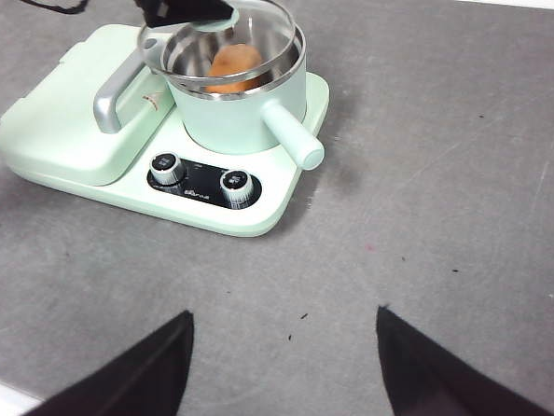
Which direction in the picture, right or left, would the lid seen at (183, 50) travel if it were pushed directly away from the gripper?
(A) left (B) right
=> (A) left
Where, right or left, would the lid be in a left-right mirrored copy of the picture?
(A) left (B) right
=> (B) right
